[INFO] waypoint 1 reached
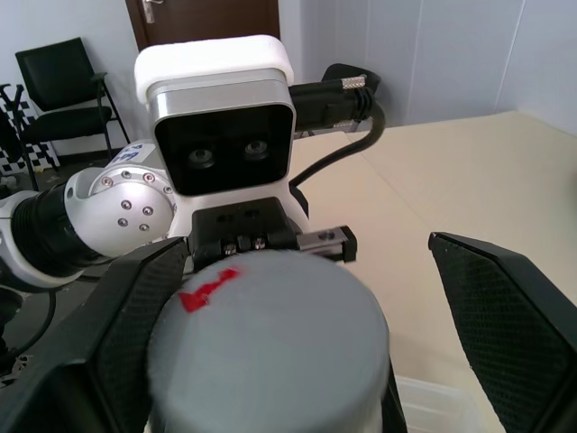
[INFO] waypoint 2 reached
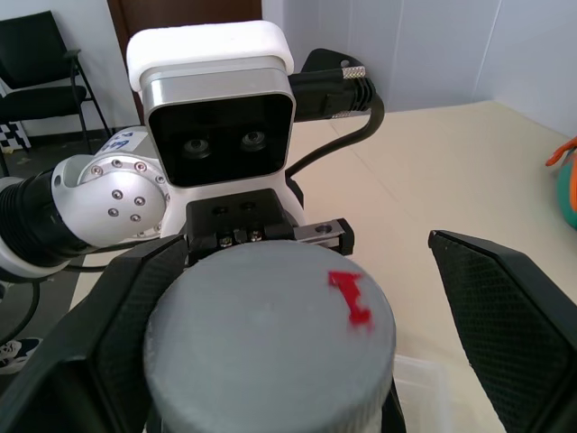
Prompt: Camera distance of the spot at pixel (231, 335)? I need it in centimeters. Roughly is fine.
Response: 7

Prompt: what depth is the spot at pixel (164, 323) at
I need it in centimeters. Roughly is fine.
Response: 7

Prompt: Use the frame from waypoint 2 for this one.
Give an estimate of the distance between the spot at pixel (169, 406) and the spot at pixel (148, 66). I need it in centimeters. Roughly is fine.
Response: 8

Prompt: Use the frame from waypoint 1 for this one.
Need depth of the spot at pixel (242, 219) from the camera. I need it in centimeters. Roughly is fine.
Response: 13

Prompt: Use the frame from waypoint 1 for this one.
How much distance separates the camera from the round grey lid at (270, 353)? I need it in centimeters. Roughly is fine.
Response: 7

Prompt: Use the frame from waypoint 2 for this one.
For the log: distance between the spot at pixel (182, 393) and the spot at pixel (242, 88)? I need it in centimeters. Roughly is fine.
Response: 8

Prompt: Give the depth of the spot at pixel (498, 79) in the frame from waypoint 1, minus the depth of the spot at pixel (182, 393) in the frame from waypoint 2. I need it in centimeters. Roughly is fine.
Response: 75

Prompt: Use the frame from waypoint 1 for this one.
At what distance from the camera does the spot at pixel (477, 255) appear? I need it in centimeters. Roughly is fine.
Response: 8

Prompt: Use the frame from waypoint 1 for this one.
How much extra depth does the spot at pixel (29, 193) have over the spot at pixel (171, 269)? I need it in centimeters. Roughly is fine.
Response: 15

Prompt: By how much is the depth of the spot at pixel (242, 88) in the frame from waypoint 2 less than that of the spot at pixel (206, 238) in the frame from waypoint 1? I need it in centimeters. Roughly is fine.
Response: 2

